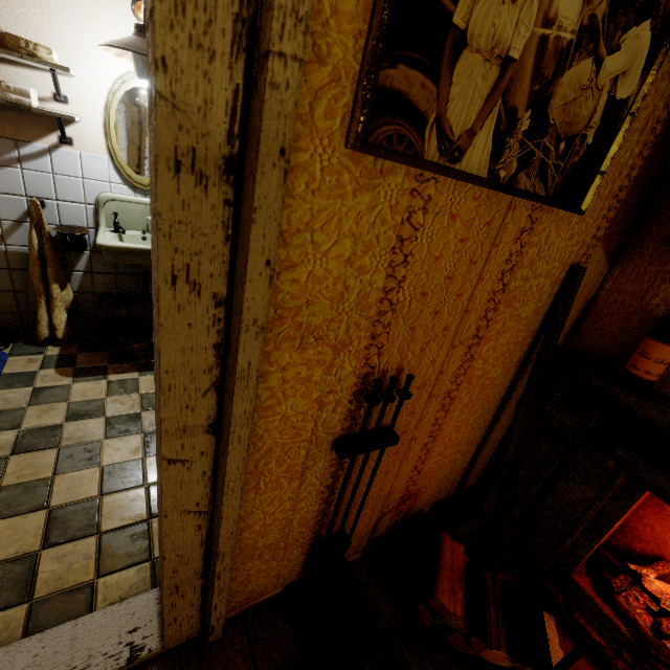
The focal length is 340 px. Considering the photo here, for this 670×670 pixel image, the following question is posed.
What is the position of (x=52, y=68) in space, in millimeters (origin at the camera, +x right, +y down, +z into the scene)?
(-1702, -1608, 2021)

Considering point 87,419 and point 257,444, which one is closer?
point 257,444

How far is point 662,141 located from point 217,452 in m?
1.85

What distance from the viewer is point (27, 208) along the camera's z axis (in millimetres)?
2473

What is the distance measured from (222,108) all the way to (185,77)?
0.20 feet

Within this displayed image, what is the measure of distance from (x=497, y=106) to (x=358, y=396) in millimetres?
864

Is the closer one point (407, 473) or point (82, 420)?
point (407, 473)

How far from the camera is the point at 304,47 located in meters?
0.53

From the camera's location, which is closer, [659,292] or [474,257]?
[474,257]

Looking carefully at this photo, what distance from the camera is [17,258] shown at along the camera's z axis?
2.58 meters

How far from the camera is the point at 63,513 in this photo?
163 centimetres

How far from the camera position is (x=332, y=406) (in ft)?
3.48

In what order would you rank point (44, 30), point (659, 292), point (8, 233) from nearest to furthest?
point (659, 292) < point (44, 30) < point (8, 233)

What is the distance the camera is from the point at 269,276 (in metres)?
0.69

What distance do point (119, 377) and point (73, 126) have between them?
1.83 m

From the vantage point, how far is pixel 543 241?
3.83 ft

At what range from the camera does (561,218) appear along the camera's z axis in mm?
1151

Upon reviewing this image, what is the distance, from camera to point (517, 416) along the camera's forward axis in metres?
1.55

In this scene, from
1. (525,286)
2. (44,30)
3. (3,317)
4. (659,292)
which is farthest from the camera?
(3,317)

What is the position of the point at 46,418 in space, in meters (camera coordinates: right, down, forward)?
(-1.81, 0.52, 2.10)

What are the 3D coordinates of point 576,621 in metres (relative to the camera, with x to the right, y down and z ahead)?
(1.18, 1.40, 1.63)

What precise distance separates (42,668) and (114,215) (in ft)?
8.70

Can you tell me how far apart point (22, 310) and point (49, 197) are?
0.97 meters
